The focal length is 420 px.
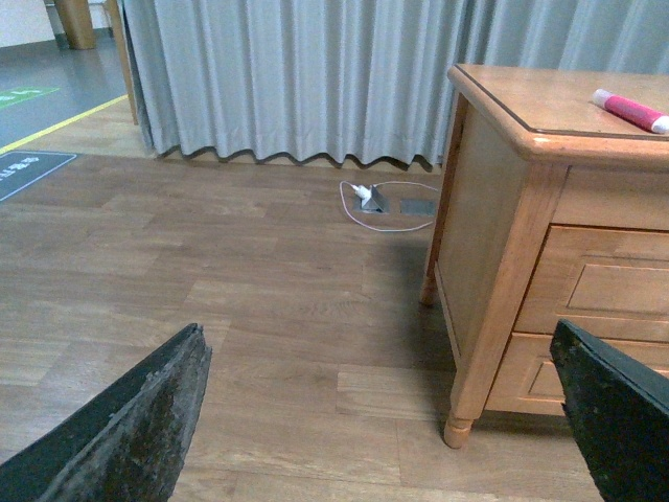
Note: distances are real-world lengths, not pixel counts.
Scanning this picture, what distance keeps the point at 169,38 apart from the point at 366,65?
27.77 inches

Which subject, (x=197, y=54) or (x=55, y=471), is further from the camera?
(x=197, y=54)

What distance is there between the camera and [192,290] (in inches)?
39.85

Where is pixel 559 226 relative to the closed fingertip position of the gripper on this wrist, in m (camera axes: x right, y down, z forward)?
(0.227, -0.053, 0.331)

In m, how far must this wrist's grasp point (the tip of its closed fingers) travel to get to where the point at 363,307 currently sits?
0.89

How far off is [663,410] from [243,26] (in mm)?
1656

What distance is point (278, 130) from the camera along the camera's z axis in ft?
5.38

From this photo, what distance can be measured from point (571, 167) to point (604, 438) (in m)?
0.38

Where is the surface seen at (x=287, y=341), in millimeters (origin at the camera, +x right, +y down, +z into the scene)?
(-97, 179, 885)

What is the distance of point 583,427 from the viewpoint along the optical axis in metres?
0.09

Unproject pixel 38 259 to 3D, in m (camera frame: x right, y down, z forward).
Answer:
(-0.777, 0.007, 1.085)

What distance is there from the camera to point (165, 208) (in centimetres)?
136.1

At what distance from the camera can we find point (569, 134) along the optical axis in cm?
37.7

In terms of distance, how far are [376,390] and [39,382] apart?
2.067 feet

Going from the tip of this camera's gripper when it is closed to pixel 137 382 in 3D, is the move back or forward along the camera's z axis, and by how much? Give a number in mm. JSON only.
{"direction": "back", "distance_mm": 27}

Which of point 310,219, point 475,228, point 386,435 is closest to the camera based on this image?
point 475,228

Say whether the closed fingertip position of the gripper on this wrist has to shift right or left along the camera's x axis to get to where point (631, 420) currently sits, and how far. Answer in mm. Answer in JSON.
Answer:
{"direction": "right", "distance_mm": 44}

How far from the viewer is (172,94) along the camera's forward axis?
1549 millimetres

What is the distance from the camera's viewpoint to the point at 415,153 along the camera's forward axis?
5.522 ft

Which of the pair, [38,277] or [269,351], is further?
[38,277]

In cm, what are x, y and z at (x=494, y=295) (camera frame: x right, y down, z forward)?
(18.7, 4.5, 48.4)

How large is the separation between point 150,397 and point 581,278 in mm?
500

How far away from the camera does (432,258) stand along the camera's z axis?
0.93 m

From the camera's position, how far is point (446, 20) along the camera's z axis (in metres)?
1.42

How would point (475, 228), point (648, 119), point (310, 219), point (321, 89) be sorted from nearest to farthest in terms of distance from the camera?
point (648, 119)
point (475, 228)
point (310, 219)
point (321, 89)

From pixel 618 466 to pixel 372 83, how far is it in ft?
5.22

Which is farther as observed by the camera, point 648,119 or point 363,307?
point 363,307
